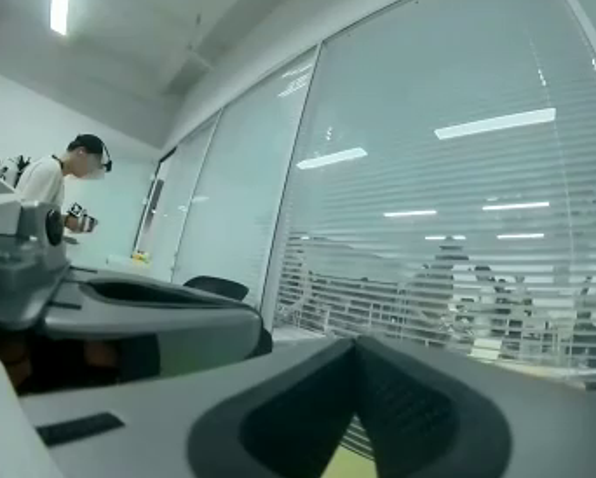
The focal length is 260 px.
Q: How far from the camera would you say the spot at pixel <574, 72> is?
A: 32.8 cm.
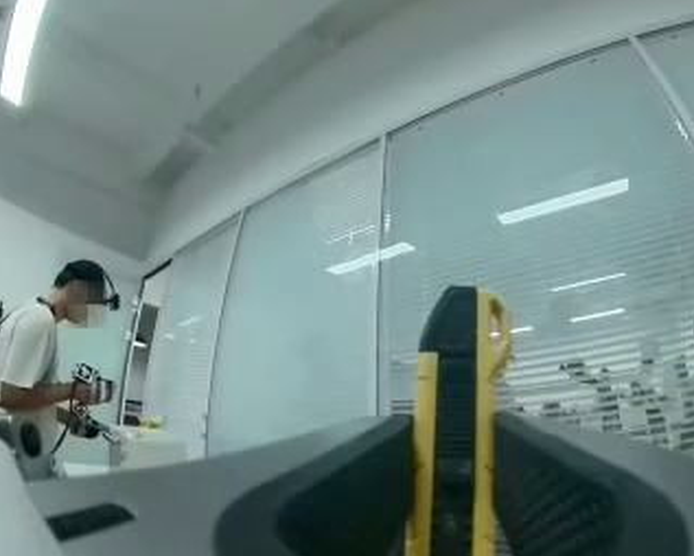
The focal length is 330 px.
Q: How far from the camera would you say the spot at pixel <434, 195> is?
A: 109.6 cm.
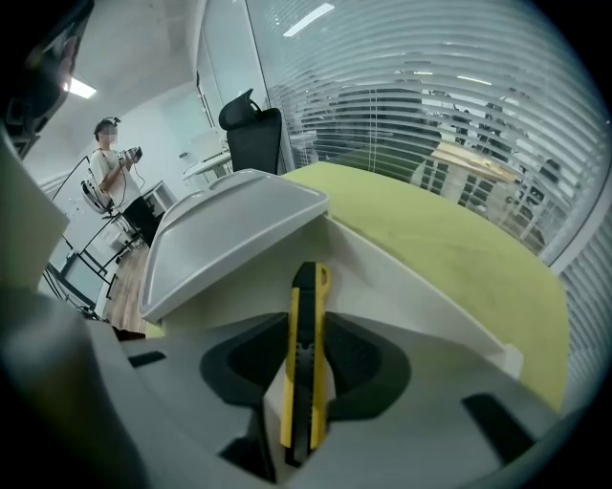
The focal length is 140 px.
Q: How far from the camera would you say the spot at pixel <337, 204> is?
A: 27.3 cm.
